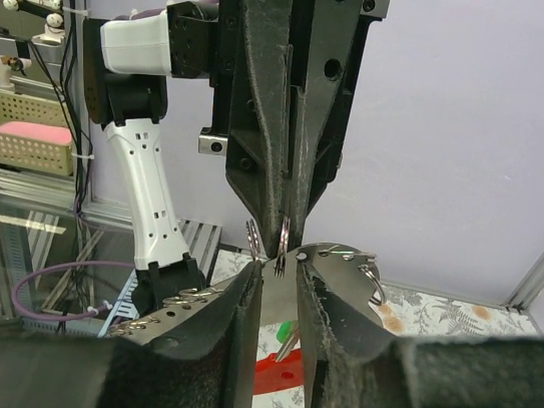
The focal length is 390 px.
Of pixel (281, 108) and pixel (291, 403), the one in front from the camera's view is pixel (281, 108).
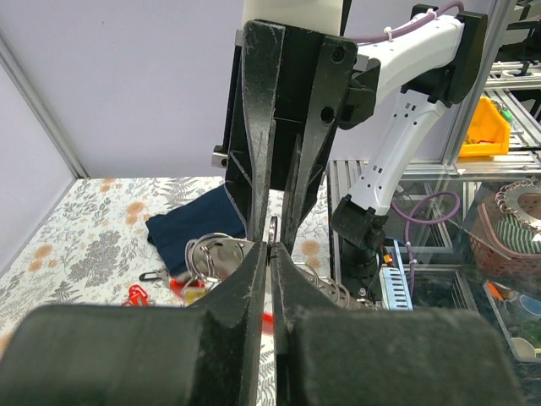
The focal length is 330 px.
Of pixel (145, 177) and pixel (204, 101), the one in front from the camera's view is pixel (204, 101).
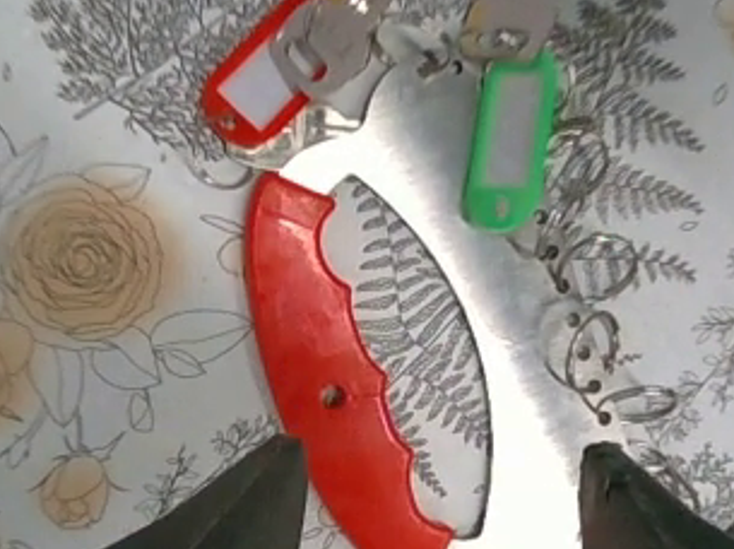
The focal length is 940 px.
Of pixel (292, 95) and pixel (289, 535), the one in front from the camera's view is pixel (289, 535).
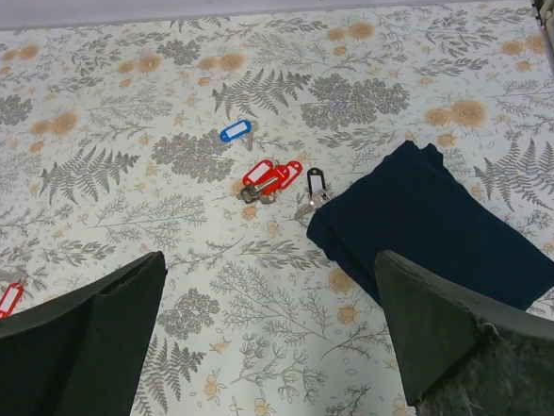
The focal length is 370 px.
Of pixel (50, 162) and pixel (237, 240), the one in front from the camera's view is pixel (237, 240).
